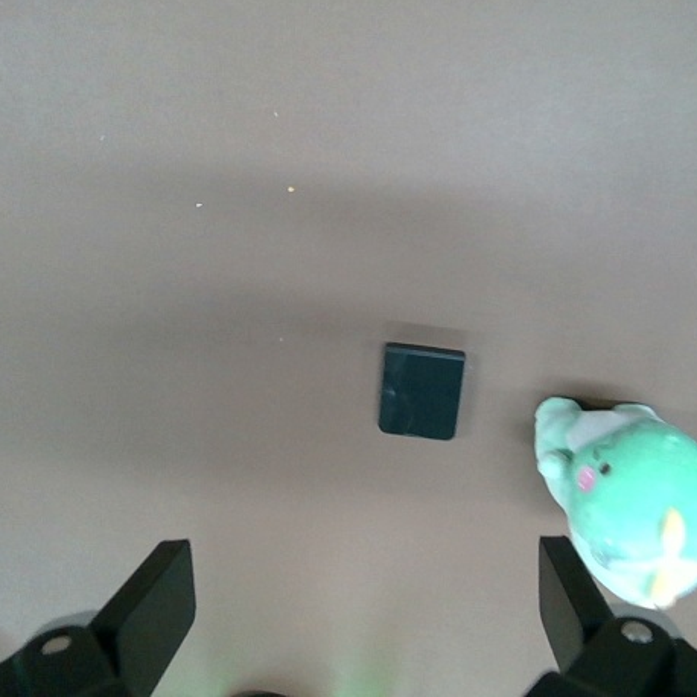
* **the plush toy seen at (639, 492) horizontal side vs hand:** Right
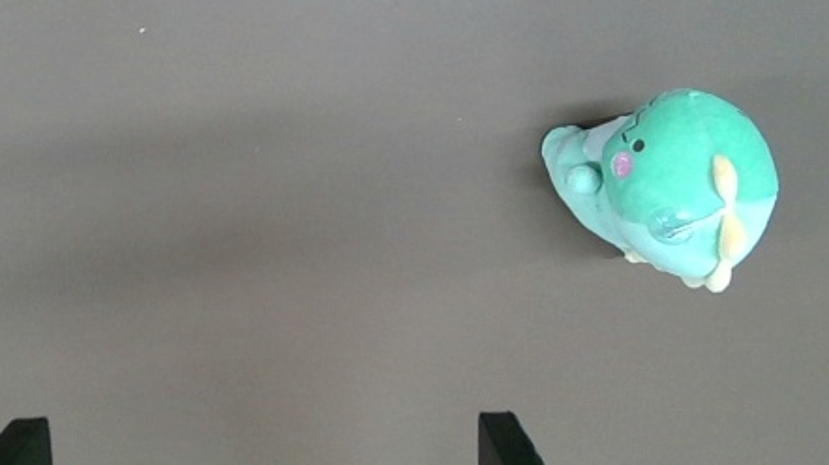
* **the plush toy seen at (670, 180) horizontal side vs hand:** Right
